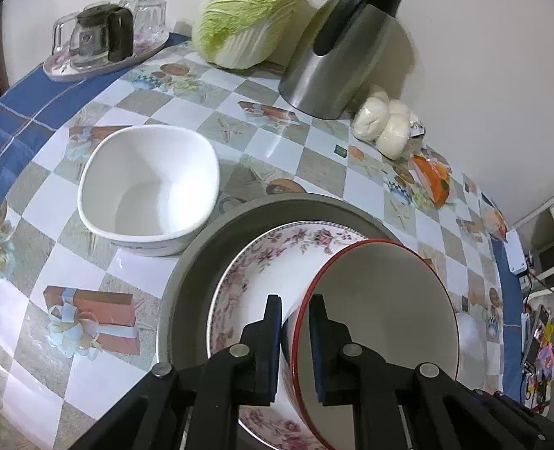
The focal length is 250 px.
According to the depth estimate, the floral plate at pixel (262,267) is 182 millimetres from the camera.
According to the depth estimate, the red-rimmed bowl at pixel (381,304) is 143 millimetres from the camera.
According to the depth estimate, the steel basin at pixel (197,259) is 150 millimetres from the camera.
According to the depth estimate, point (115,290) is 172 millimetres from the camera.
